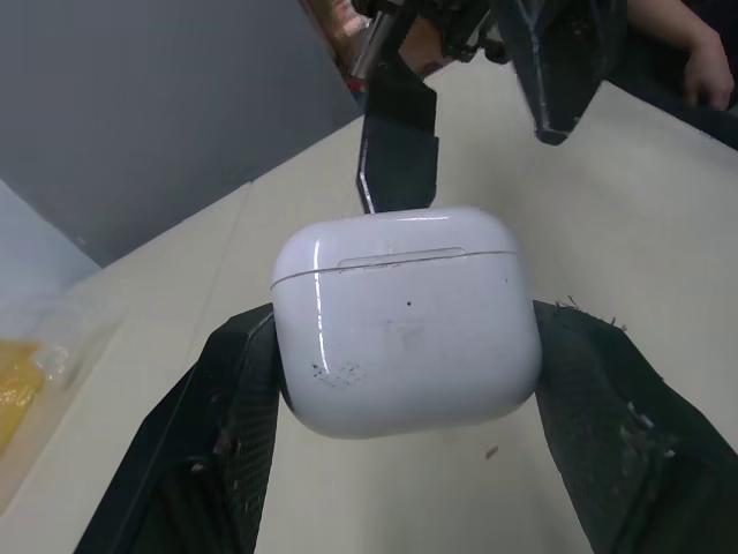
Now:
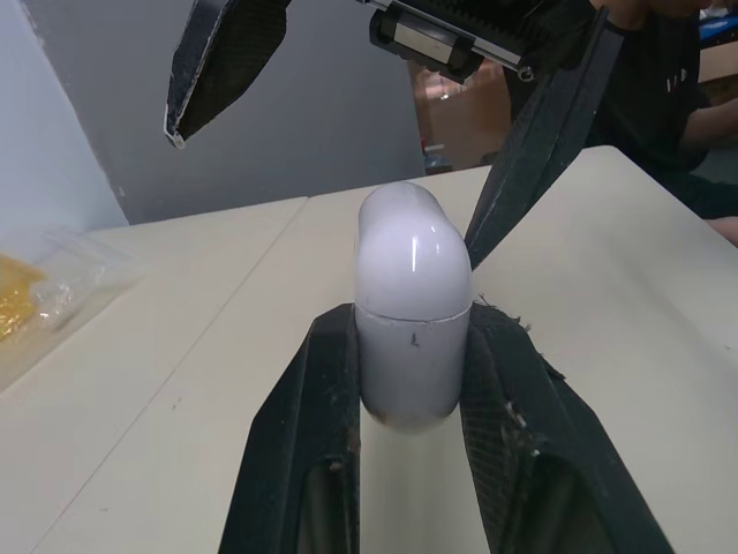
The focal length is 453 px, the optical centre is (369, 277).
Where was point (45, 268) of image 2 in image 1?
[35, 337]
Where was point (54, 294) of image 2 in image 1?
[52, 357]
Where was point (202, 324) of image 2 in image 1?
[190, 335]
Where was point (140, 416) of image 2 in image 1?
hidden
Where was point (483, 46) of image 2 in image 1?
moved
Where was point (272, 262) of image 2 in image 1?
[235, 256]
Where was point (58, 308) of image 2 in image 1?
[60, 368]
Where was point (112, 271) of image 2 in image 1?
[97, 318]
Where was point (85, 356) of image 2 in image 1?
[100, 400]
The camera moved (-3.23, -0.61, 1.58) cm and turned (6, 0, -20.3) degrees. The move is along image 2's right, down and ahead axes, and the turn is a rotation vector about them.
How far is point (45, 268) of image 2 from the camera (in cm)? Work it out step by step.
Same point in image 1: (35, 337)
Lens distortion: small
Corrected for the turn = (35, 337) rotated by (-6, 0, 20.3) degrees = (25, 264)
Parallax in x = 25 − 45 = -20 px
Pixels from centre = 25 − 369 = -344 px
Depth = (focal length × move right − pixels from centre × move ahead) / parallax = (453 × (-3.23) − (-344) × 1.58) / (-20) = (-1463.19 − (-543.52)) / (-20) = -919.67 / (-20) = 46.0 cm
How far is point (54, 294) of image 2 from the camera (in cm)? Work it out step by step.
Same point in image 1: (52, 357)
Lens distortion: small
Corrected for the turn = (52, 357) rotated by (-6, 0, 20.3) degrees = (32, 288)
Parallax in x = 32 − 54 = -22 px
Pixels from centre = 32 − 369 = -337 px
Depth = (focal length × move right − pixels from centre × move ahead) / parallax = (453 × (-3.23) − (-337) × 1.58) / (-22) = (-1463.19 − (-532.46)) / (-22) = -930.73 / (-22) = 42.3 cm
